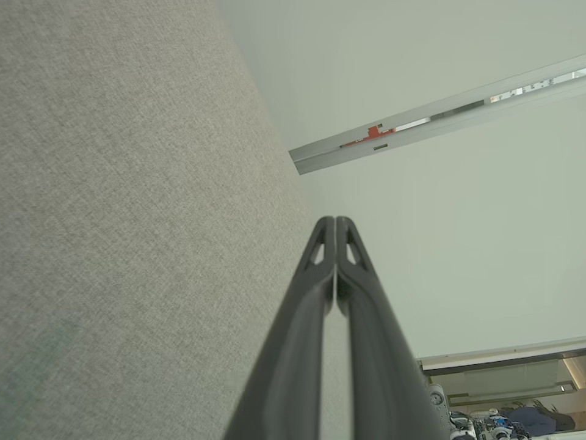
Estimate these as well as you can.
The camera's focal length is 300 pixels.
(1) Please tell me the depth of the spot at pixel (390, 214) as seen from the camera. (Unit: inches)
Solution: 33.1 inches.
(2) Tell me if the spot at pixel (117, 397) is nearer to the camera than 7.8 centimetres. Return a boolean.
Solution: False
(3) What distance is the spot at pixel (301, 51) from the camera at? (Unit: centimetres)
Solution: 64.2 centimetres.
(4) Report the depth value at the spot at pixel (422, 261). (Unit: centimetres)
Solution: 92.2 centimetres.
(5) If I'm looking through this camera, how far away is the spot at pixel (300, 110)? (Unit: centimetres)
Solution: 72.1 centimetres.
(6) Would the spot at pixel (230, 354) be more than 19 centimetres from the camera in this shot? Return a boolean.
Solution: True
